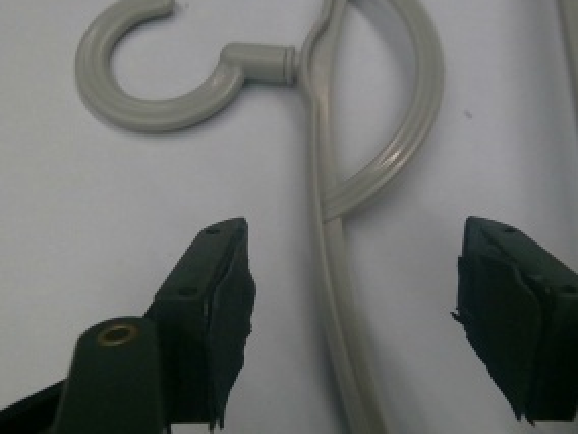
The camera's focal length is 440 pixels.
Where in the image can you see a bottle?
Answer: I don't see any bottle in this image.
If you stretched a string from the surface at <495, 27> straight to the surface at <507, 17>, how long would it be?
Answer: 0.9 centimeters
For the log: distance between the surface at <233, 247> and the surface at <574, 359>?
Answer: They're about 6.1 centimeters apart.
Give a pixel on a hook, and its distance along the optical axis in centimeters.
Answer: <153, 113>, 16.4 centimeters
